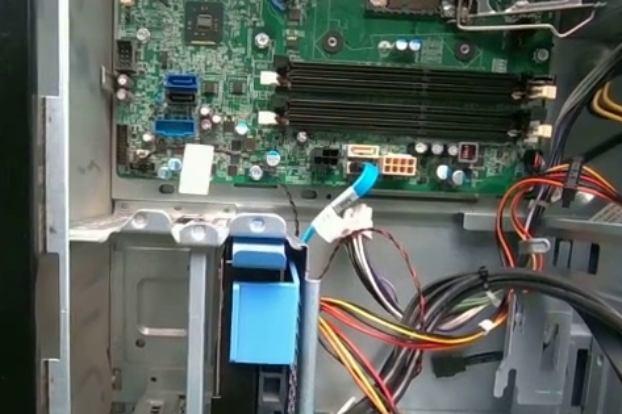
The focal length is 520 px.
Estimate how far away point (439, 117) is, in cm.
29.0
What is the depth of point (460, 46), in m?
0.290
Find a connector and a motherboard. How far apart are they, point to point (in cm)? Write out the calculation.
Connector: pixel (400, 164), depth ≈ 28.9 cm
Motherboard: pixel (309, 55), depth ≈ 28.9 cm
Offset across the image ≈ 7.9 cm
Depth offset = 28.9 − 28.9 = 0.0 cm
Distance = √(offset across the image² + depth offset²) = √(7.9² + 0.0²) = 7.9 cm
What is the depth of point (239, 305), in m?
0.164
